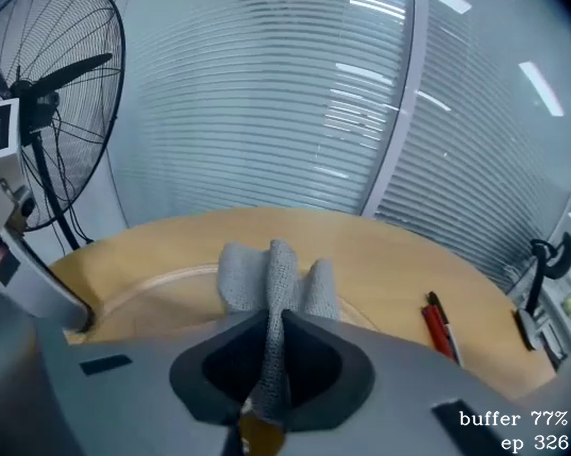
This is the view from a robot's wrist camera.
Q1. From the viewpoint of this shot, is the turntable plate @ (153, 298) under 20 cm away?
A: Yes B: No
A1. A

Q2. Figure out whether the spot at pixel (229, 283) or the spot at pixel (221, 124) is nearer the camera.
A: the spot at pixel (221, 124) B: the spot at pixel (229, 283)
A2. B

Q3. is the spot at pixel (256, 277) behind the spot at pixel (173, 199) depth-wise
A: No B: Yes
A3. A

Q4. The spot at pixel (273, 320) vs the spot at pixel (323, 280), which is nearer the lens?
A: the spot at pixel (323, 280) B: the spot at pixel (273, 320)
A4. B

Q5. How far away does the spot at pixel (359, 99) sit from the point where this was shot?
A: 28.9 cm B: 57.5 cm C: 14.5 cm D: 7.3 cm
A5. A

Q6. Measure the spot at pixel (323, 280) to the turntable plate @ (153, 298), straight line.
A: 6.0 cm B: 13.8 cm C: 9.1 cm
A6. B

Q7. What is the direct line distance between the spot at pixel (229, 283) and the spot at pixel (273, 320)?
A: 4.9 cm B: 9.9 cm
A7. A

